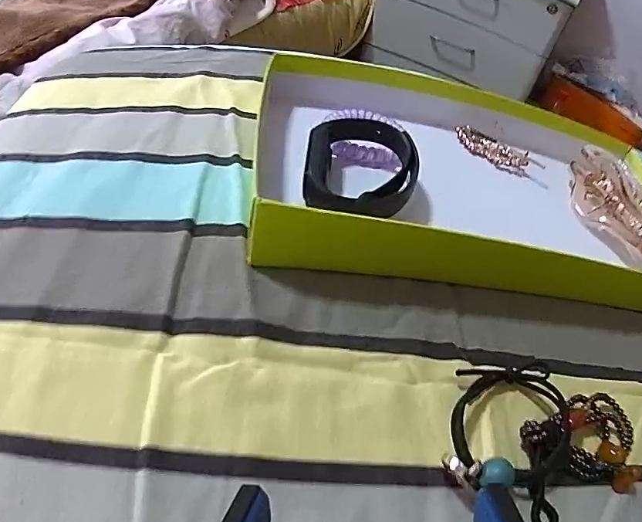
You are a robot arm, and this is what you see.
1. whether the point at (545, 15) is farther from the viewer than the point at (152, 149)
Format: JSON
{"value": true}
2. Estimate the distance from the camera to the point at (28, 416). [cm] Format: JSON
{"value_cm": 13.4}
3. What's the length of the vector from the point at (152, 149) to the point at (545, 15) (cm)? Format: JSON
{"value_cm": 88.8}
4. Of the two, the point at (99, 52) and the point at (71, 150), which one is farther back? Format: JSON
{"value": "point at (99, 52)"}
